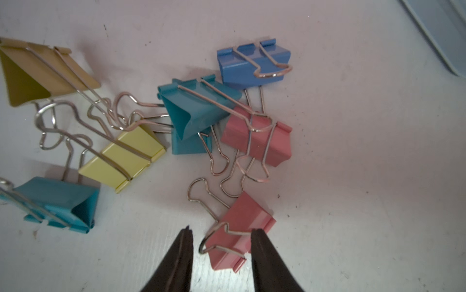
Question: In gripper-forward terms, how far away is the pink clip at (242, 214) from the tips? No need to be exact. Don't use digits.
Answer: Three centimetres

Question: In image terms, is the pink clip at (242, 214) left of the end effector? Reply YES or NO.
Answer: NO

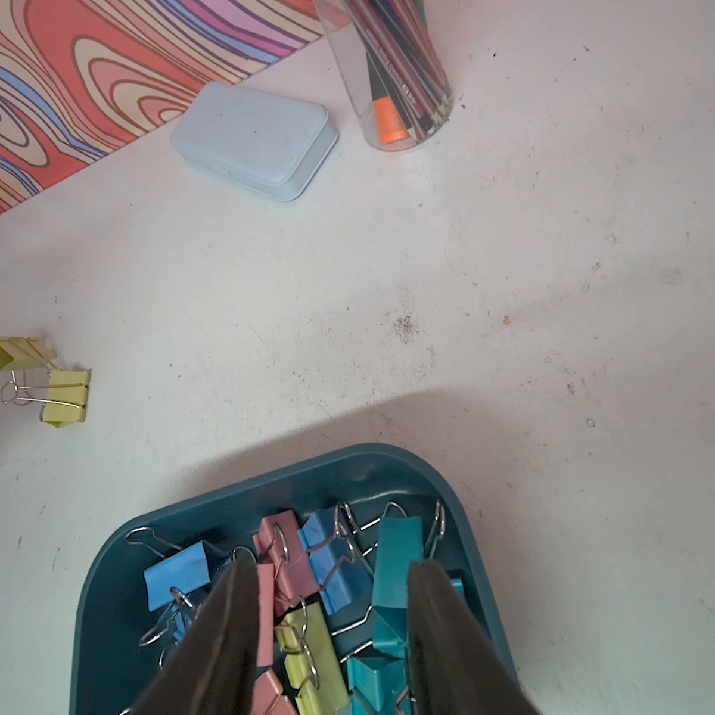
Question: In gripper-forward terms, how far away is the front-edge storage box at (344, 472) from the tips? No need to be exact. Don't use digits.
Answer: Twelve centimetres

